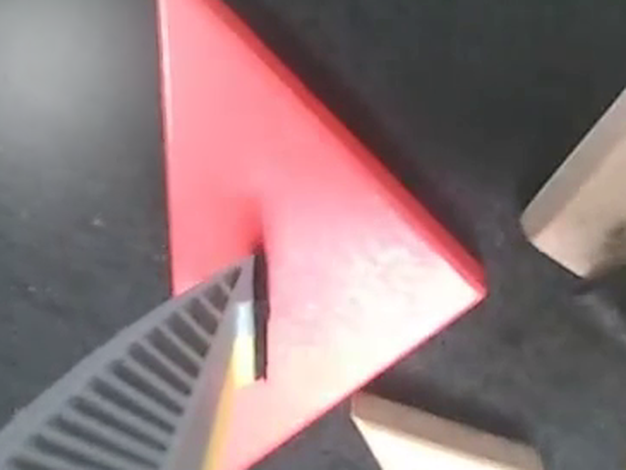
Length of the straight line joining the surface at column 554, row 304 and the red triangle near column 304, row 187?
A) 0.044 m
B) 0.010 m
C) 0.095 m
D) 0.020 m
A

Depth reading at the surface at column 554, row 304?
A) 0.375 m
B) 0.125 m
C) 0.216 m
B

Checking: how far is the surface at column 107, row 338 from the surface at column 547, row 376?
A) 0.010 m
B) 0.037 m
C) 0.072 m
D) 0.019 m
C

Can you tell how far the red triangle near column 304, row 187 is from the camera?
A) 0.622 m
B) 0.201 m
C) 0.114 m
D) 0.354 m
C

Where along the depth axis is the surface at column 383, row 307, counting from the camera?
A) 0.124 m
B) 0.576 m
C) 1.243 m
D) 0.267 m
A

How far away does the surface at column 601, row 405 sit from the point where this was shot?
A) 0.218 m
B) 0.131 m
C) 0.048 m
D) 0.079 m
B

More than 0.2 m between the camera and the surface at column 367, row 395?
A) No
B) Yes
A

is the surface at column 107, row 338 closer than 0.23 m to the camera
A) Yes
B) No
A

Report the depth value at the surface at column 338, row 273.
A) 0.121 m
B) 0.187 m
A

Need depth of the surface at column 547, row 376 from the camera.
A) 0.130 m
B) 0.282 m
A

